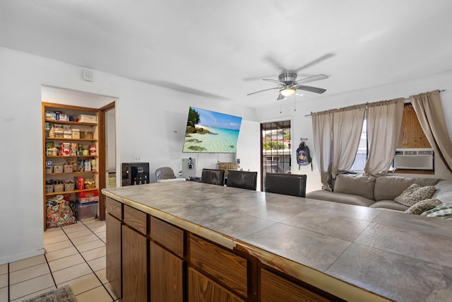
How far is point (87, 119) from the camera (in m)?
3.977
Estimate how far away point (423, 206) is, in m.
1.963
